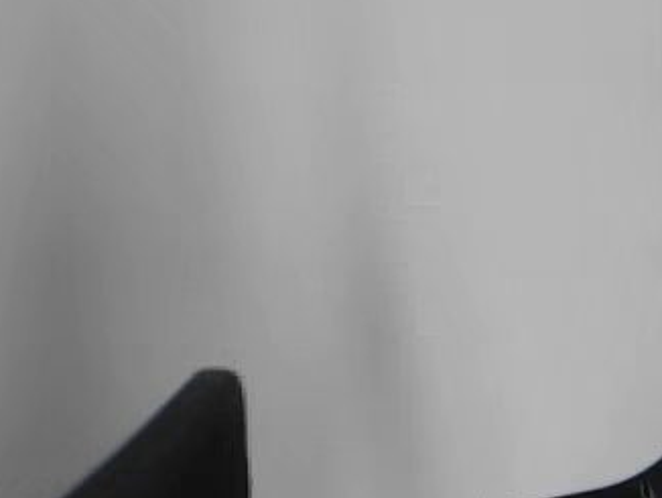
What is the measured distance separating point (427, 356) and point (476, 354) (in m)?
0.014

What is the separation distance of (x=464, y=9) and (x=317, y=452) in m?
0.143

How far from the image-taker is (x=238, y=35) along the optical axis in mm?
312

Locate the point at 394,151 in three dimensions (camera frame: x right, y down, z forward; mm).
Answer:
(20, -30, 306)

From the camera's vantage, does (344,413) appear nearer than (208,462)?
No

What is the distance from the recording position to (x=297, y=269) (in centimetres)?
30.1

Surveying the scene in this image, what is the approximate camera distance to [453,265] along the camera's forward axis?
300 millimetres

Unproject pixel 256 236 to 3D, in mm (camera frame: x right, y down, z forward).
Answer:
(-22, -4, 303)

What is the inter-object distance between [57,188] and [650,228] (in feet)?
0.586

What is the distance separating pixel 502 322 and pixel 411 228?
0.128ft

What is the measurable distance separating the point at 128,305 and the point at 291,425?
58 millimetres

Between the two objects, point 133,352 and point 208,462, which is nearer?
point 208,462

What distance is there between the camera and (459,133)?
30.6 centimetres

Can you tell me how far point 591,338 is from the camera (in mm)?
297

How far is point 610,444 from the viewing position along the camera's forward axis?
29.2 cm

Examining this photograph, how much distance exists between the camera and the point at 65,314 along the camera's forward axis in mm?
300

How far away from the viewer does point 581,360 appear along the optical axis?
0.296 m

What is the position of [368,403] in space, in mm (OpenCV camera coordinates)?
(11, 44, 295)

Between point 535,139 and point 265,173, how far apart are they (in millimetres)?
84

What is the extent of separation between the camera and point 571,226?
0.302 meters

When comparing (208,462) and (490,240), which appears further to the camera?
(490,240)
